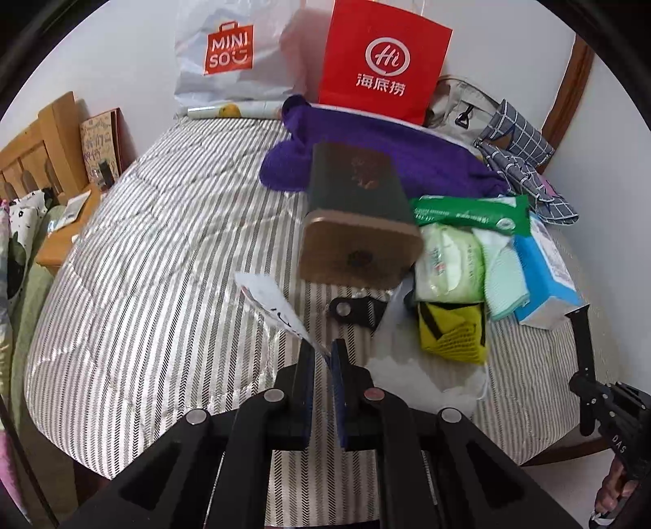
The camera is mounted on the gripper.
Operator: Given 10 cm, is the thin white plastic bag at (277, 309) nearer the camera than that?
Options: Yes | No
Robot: No
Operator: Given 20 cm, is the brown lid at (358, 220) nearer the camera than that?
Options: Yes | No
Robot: Yes
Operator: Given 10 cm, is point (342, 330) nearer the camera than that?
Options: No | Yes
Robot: No
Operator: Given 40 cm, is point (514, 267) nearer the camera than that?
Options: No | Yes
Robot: Yes
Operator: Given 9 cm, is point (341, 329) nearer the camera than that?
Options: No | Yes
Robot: No
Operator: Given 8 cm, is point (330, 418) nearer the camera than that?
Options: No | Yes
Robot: No
